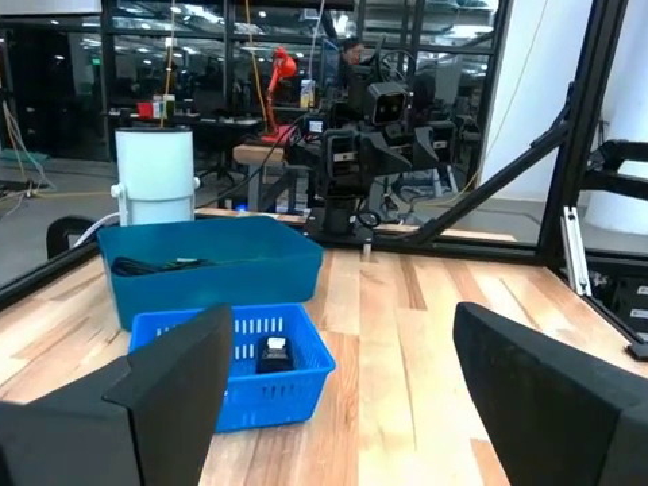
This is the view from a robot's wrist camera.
Operator: Which is at a greater distance from the camera, the spot at (x=524, y=222) or the spot at (x=550, y=277)? Reply in plain English.
Robot: I'd go with the spot at (x=524, y=222).
Operator: Which is at a greater distance from the camera, the spot at (x=327, y=249) or the spot at (x=199, y=456)? Reply in plain English.
Robot: I'd go with the spot at (x=327, y=249).
Operator: Which is at a greater distance from the camera, the spot at (x=154, y=22) or the spot at (x=130, y=380)? Reply in plain English.
Robot: I'd go with the spot at (x=154, y=22).
Operator: Find the real distance, not the image one, between the spot at (x=524, y=222) and the spot at (x=154, y=22). Measure in centimeters. Reply in plain English.
Robot: Close to 417.7 cm.
Operator: From the spot at (x=130, y=380), how far is the spot at (x=550, y=277), in centimeters? Reply in plain English.
Robot: It comes to 76.3 cm.
Operator: Estimate the camera's range to the spot at (x=635, y=369). Measure in centimeters. Reply in plain English.
Robot: It's roughly 46.9 cm from the lens.
Operator: how far is it the spot at (x=327, y=249) to the spot at (x=635, y=369)
Measure in centimeters. Reply in plain English.
Robot: It's about 45.7 cm.
